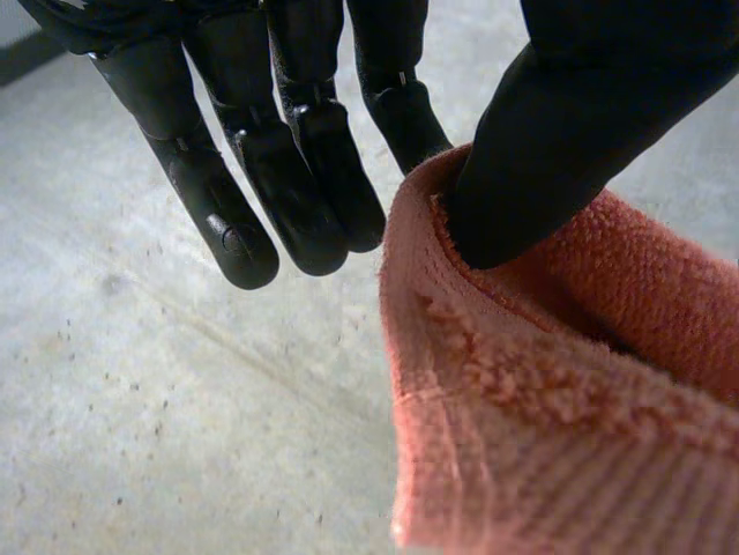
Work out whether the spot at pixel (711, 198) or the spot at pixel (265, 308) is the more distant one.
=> spot at pixel (711, 198)
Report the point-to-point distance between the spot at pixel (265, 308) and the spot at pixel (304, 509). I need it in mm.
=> 337
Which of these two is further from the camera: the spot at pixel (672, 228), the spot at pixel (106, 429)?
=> spot at pixel (672, 228)
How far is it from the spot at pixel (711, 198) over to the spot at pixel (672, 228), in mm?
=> 135
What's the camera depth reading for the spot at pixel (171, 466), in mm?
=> 662
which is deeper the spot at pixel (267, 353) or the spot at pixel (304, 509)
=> spot at pixel (267, 353)
